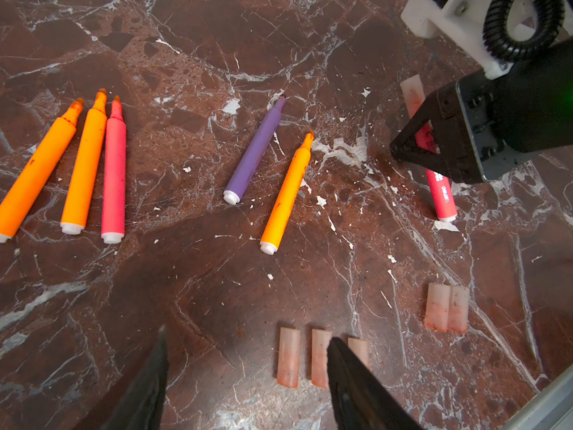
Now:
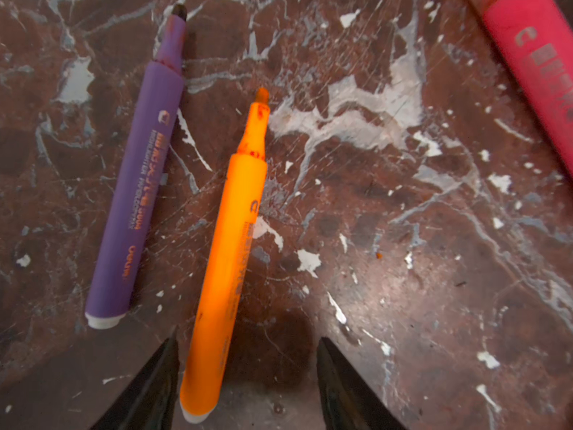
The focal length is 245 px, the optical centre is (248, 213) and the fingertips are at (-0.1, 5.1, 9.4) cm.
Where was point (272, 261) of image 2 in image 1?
[305, 198]
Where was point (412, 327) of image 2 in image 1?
[362, 238]
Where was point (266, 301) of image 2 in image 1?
[301, 214]
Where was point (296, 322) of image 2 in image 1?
[313, 226]
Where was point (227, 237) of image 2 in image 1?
[294, 176]
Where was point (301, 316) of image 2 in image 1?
[316, 224]
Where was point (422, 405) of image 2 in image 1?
[366, 275]
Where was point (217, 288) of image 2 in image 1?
[288, 194]
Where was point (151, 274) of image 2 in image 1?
[250, 190]
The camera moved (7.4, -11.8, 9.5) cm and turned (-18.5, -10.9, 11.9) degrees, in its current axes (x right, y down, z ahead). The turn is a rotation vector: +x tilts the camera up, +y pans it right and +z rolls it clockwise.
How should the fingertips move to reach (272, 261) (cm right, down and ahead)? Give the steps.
Same point in image 1: (305, 198)
Lens distortion: small
With the camera's turn undone = (305, 198) rotated by (18.5, 10.9, -11.9) degrees = (351, 91)
Parallax in y = 91 - 261 = -170 px
Pixels from centre = 91 - 213 = -122 px
Depth = (focal length × move down - pixels from centre × move ahead) / parallax = (245 × (-11.8) - (-122) × 9.5) / (-170) = (-2891 - (-1159)) / (-170) = -1732 / (-170) = 10.2 cm
Right of the camera = (x - centre x) × depth / focal length = (272 - 248) × 10.2 / 245 = 1.0 cm
Down from the camera = (y - centre y) × depth / focal length = (261 - 213) × 10.2 / 245 = 2.0 cm
Offset = (right, down, depth) - fingertips = (1.0, 2.0, 10.2) - (-0.1, 5.1, 9.4) = (1.1, -3.1, 0.8) cm
If I closed now, would that point be between the fingertips? no
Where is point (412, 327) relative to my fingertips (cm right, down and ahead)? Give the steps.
Same point in image 1: (362, 238)
Lens distortion: small
With the camera's turn undone = (362, 238) rotated by (18.5, 10.9, -11.9) degrees = (425, 122)
Parallax in y = 122 - 327 = -205 px
Pixels from centre = 122 - 213 = -91 px
Depth = (focal length × move down - pixels from centre × move ahead) / parallax = (245 × (-11.8) - (-91) × 9.5) / (-205) = (-2891 - (-864.5)) / (-205) = -2026.5 / (-205) = 9.9 cm
Right of the camera ≈ 6.7 cm
Down from the camera ≈ 4.3 cm
Offset = (right, down, depth) - fingertips = (6.7, 4.3, 9.9) - (-0.1, 5.1, 9.4) = (6.8, -0.8, 0.5) cm
If I closed now, would that point be between the fingertips? no
